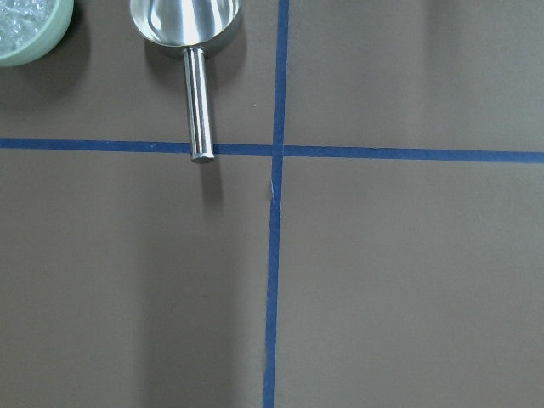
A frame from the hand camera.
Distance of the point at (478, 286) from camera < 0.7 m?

yes

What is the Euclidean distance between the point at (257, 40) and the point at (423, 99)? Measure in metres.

0.165

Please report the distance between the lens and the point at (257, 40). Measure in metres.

0.370

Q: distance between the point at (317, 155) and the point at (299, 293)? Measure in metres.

0.129

